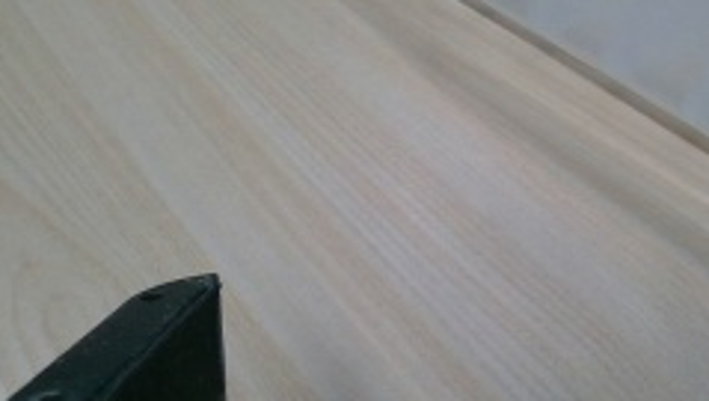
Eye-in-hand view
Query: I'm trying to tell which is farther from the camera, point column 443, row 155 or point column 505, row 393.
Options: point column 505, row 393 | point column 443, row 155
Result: point column 443, row 155
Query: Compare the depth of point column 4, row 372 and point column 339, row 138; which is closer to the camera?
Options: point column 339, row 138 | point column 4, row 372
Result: point column 4, row 372
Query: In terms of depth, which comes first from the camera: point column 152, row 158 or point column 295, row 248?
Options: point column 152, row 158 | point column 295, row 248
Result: point column 295, row 248
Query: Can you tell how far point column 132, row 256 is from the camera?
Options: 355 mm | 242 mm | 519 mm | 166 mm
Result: 166 mm
